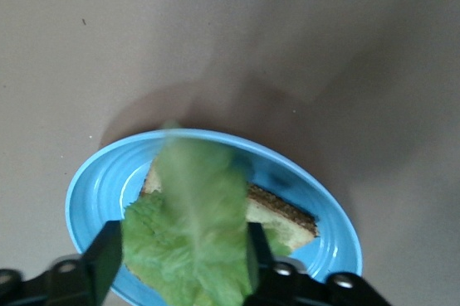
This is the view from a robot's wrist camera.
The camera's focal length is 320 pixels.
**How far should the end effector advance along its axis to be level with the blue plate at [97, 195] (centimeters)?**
About 6.0 centimeters.

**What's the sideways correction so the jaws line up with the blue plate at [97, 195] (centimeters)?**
Left by 6.5 centimeters.

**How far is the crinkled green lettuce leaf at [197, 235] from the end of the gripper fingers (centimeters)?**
About 3.5 centimeters.

